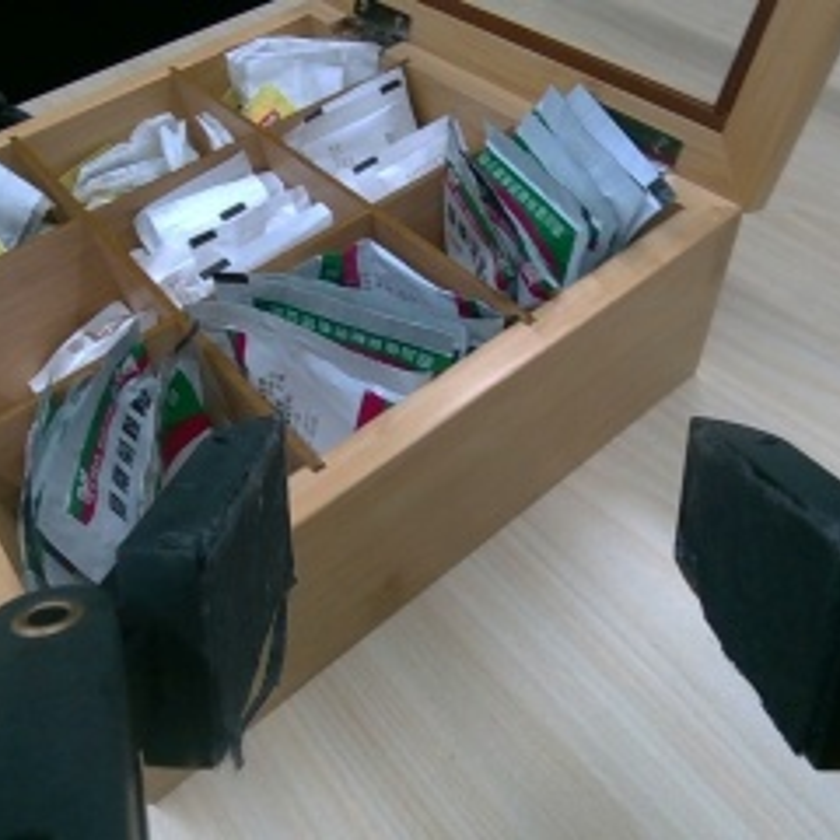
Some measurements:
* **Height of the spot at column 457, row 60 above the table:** 7.6 cm
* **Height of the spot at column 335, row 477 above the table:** 7.4 cm
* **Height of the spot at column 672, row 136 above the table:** 8.2 cm
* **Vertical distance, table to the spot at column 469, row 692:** 0.0 cm
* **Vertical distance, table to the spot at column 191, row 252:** 6.7 cm
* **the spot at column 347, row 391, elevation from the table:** 6.7 cm
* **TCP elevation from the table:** 12.8 cm
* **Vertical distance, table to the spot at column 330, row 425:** 5.5 cm
